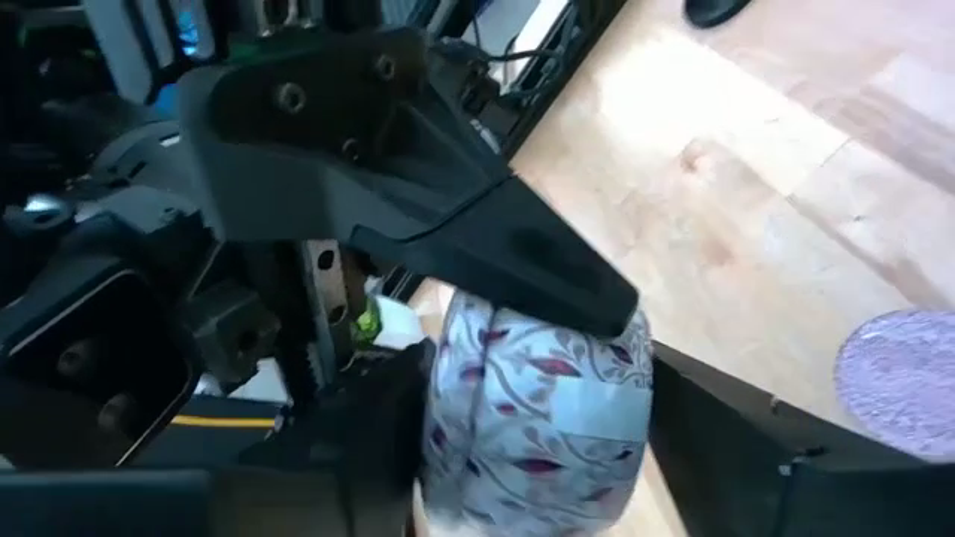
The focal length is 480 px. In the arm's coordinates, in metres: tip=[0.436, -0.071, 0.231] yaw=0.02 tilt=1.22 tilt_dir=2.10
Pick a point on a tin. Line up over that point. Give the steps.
Tin: at (539, 410)
Where the gripper would land: (905, 486)
Offset right in the picture ≈ 0.017 m (measured in the arm's xy plane; from this camera angle, the point appears left of the landing spot)
Offset up in the picture ≈ -0.020 m (measured in the arm's xy plane; from this camera angle, the point appears above the landing spot)
Picture right, in the arm's axes = (cos(yaw), sin(yaw)) = (cos(0.02), sin(0.02)) = (1.000, 0.020)
Picture up, in the arm's axes = (-sin(yaw), cos(yaw)) = (-0.020, 1.000)
Move = offset right × picture right + offset up × picture up = 0.017 × (1.000, 0.020) + (-0.020) × (-0.020, 1.000) = (0.017, -0.020) m
Target = tip + move = (0.436, -0.071) + (0.017, -0.020) = (0.453, -0.091) m
Distance to move = √(0.017² + (-0.020)²) = 0.026 m
Lined up to begin with (within 0.02 m)? 0.026 ≥ 0.02, so no
